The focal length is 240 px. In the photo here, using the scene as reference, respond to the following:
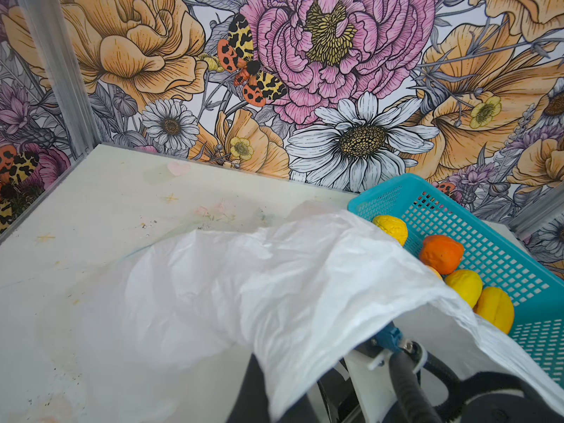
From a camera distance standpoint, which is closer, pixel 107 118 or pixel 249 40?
pixel 249 40

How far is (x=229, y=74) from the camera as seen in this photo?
46.7cm

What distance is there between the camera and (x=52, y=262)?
0.346m

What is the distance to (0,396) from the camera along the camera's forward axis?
249mm

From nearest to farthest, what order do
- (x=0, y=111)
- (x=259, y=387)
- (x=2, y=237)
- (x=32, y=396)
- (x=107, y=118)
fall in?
(x=259, y=387) < (x=32, y=396) < (x=0, y=111) < (x=2, y=237) < (x=107, y=118)

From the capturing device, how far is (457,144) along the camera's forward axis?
1.876ft

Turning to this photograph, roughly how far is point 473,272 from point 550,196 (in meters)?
0.425

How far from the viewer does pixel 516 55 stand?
45.0cm

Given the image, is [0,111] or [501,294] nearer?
[0,111]

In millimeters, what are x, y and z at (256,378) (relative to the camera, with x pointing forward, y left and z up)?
(70, 8, -45)

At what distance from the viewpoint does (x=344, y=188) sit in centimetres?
66.2

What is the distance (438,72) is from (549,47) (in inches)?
7.25

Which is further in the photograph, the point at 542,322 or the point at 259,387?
the point at 542,322

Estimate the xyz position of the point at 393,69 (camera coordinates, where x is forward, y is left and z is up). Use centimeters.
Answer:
(46.4, -21.6, 25.9)

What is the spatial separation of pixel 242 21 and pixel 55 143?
444 mm

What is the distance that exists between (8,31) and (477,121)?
2.878ft

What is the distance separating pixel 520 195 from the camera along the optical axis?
0.680m

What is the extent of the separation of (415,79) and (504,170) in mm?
365

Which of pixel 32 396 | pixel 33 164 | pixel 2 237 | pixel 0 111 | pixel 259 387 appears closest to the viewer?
pixel 259 387

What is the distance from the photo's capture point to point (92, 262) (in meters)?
0.361

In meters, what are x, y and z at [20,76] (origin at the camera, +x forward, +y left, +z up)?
(0.373, 0.439, 0.211)

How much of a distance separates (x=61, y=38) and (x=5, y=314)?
43.6 centimetres

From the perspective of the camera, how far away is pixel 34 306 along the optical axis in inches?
12.07
